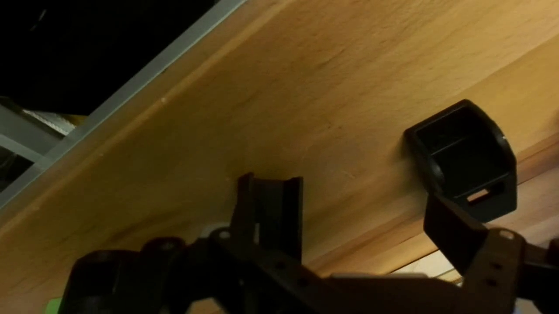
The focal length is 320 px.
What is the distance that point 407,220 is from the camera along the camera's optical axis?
11.49 inches

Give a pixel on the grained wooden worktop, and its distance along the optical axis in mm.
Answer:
(327, 91), 184 mm

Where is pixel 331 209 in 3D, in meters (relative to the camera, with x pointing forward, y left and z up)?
(0.260, -0.041, -0.041)

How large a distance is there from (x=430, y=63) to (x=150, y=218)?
0.207 m

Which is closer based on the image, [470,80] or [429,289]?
[429,289]

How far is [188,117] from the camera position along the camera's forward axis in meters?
0.178

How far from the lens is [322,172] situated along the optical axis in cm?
22.8

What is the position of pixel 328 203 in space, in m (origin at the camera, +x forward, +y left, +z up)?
(0.255, -0.038, -0.036)

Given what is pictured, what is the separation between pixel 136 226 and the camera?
229 mm

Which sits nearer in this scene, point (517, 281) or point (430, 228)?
point (517, 281)

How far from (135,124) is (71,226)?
0.319 feet

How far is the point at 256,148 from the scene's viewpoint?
0.661 feet

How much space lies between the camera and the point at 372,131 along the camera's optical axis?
0.210 metres

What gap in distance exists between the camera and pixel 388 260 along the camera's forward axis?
339mm

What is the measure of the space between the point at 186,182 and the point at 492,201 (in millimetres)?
205

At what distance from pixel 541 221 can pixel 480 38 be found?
0.264 m

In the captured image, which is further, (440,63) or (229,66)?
(440,63)

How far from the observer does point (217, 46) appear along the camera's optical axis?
16.3cm
